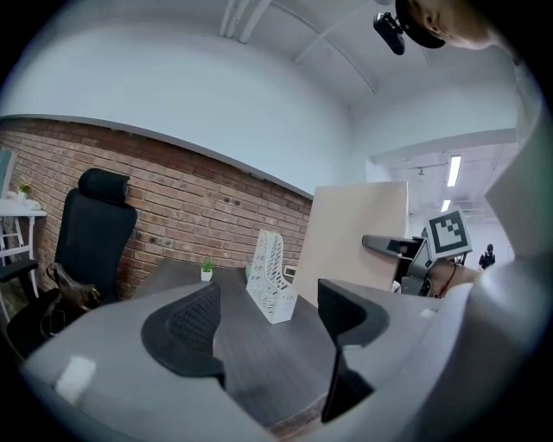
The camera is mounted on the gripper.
Distance, the file holder at (272, 278) to the surface at (233, 243) (metres)?
0.467 metres.
farther from camera: the surface at (227, 182) or the folder at (354, 232)?
The surface at (227, 182).
What's the camera's distance to the surface at (233, 243) (metres)?
0.847 metres.
Which of these is closer to the viewer: the file holder at (272, 278) or the surface at (239, 135)?
The file holder at (272, 278).
Work out how far the surface at (309, 280) is from the camera's viewpoint. Report lengths in metres.
0.306 metres.
